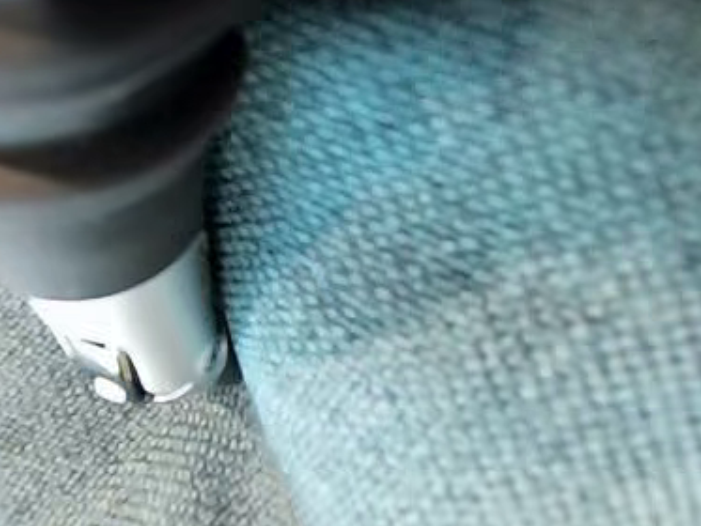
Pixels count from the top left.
The camera is separated from the spot at (322, 267) by 0.06 m.
In this image, the depth of the spot at (326, 149) is roughly 0.06 m.
Along the camera's viewing axis, the spot at (262, 91) is 0.07 m out.
Comparing how far the spot at (198, 124) and the spot at (202, 451) are from the camera, the nearer is the spot at (198, 124).
For the spot at (136, 42) versus the spot at (77, 481), the deeper object is the spot at (77, 481).
In the real scene, the spot at (326, 149) and the spot at (202, 451) are separated by 0.04 m, point to point.
